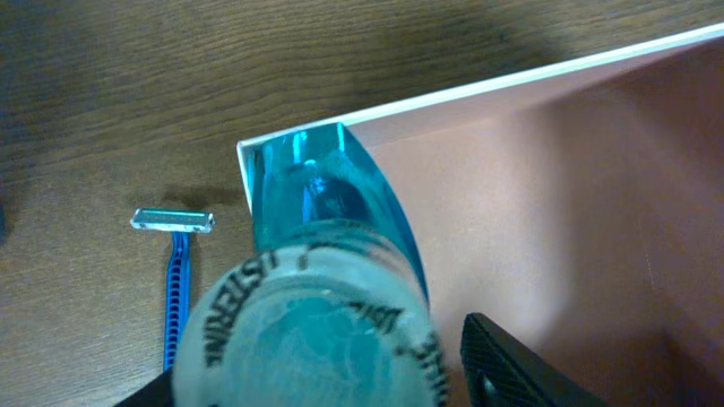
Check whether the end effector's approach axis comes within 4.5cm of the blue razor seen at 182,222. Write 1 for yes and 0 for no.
0
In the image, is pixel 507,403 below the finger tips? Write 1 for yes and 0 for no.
1
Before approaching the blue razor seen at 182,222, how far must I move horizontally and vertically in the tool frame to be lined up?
left by 9.8cm and down by 2.4cm
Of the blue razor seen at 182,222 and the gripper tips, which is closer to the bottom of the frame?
the gripper tips
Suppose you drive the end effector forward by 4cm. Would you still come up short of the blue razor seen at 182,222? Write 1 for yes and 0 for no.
1
